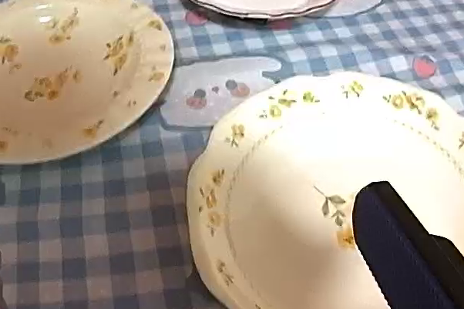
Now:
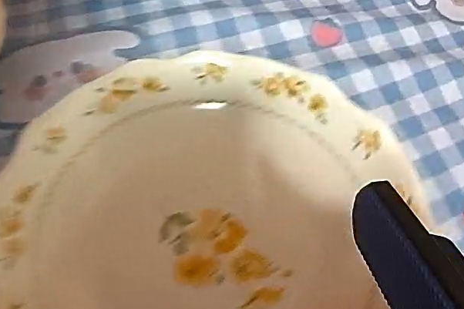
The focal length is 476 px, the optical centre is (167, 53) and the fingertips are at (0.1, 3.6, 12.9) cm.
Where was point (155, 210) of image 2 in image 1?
[317, 193]
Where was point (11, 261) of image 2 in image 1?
[212, 229]
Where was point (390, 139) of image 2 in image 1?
out of view
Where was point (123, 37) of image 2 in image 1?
[267, 62]
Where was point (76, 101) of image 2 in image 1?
[252, 106]
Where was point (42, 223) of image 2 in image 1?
[230, 201]
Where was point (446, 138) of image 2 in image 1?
out of view
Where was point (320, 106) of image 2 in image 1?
[433, 116]
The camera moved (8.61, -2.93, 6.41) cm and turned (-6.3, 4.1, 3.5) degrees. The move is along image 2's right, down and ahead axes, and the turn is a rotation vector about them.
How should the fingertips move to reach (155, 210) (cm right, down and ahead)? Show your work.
In image 1: (317, 193)
Lens distortion: too large to triangulate
Depth by eye ≈ 23.8 cm
Right of the camera ≈ -0.6 cm
Down from the camera ≈ 8.2 cm
Offset = (right, down, depth) - fingertips = (-0.6, 8.2, 23.8) - (0.1, 3.6, 12.9) = (-0.7, 4.6, 10.9) cm
Is that point where the fingertips would close? no
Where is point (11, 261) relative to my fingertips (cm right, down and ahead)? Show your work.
In image 1: (212, 229)
Lens distortion: too large to triangulate
Depth by eye ≈ 19.9 cm
Right of the camera ≈ -7.3 cm
Down from the camera ≈ 9.7 cm
Offset = (right, down, depth) - fingertips = (-7.3, 9.7, 19.9) - (0.1, 3.6, 12.9) = (-7.4, 6.1, 7.0) cm
Is that point where the fingertips would close? no
